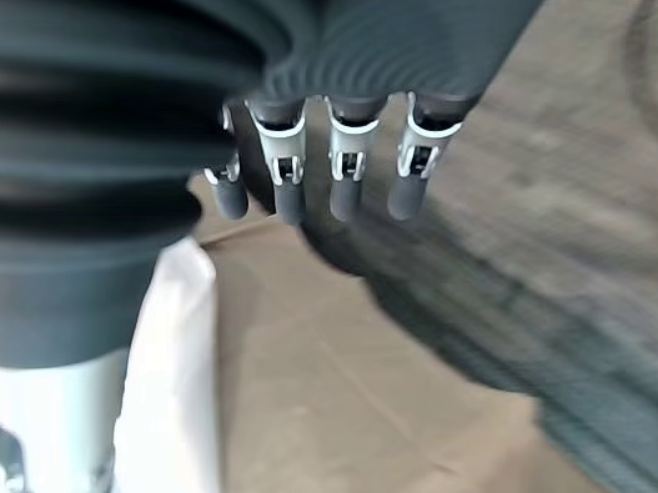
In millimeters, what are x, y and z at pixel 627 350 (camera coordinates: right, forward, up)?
(473, 670, -168)

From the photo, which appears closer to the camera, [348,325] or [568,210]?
[348,325]

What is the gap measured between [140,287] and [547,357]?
829mm

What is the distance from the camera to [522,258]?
75.0 centimetres

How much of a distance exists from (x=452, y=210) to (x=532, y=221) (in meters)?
0.14

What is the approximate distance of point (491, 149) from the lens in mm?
750

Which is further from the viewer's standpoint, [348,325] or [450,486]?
[348,325]

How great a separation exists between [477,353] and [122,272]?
0.87m

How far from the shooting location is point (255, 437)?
0.43 m

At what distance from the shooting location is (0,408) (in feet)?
0.24

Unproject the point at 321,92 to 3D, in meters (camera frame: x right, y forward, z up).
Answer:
(-0.002, 0.082, 0.030)

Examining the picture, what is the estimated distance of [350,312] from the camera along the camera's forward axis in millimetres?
570

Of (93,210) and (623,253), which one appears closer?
(93,210)

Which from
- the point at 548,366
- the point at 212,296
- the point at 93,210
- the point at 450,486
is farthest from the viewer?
the point at 548,366

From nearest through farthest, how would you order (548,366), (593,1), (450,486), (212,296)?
1. (450,486)
2. (212,296)
3. (593,1)
4. (548,366)

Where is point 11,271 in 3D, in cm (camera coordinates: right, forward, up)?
(-5.0, 5.7, -0.4)

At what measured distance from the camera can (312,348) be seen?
518 millimetres

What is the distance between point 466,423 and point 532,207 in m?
0.41

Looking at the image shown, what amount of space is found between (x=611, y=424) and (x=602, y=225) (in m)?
0.34

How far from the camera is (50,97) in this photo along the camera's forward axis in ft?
0.16

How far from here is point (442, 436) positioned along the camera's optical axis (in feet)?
1.54

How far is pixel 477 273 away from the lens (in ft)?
2.65
